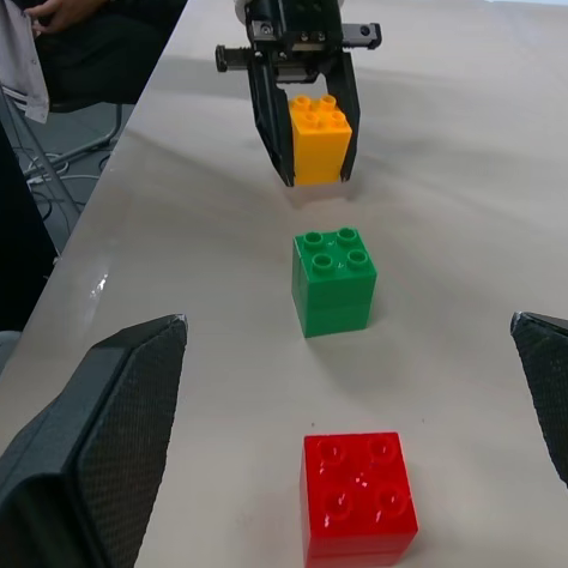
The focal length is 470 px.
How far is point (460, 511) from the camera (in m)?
0.164
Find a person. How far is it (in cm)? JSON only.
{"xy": [61, 11], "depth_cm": 96.9}
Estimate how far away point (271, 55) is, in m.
0.273
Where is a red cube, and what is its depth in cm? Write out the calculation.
Location: (358, 497)
Edge pixels: (305, 500), (413, 499)
Apparent span = √((413 - 305)² + (500 - 499)²) = 108 px
Actual span ≈ 3.3 cm
Depth = focal length · actual span / apparent span = 470 · 3.3 / 108 = 14.4 cm
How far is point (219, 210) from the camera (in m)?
0.289
